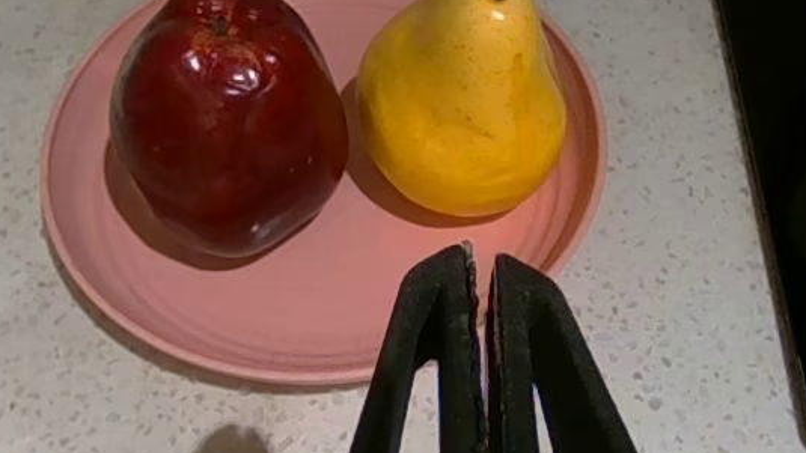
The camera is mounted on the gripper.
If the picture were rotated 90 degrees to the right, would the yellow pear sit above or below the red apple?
Below

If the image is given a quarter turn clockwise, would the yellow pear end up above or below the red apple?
Below

